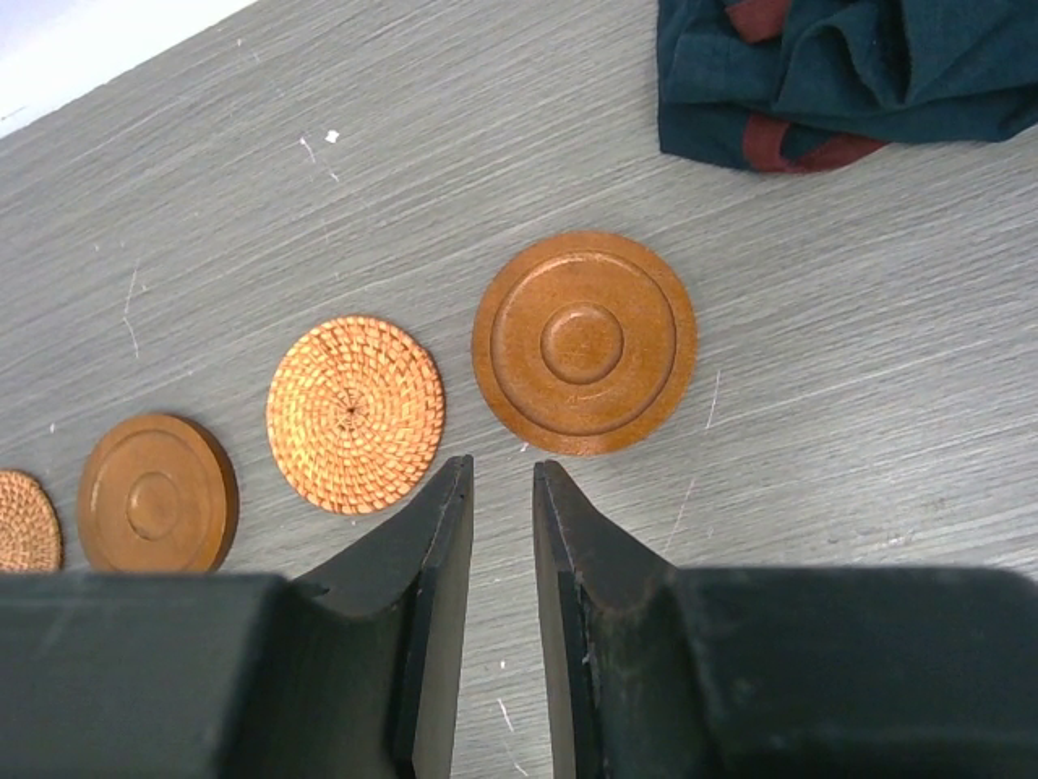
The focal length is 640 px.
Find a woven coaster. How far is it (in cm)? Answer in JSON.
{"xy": [30, 534], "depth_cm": 40.0}
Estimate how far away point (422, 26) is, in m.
0.35
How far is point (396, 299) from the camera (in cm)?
34.7
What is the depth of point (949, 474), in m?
0.27
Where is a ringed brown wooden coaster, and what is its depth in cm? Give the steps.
Position in the image: (586, 320)
Endpoints: (472, 344), (696, 344)
Size in the image = 696 - 472 = 224 px
Actual size: about 10.8 cm
Distance = focal length * actual size / size in the image = 640 * 10.8 / 224 = 30.9 cm
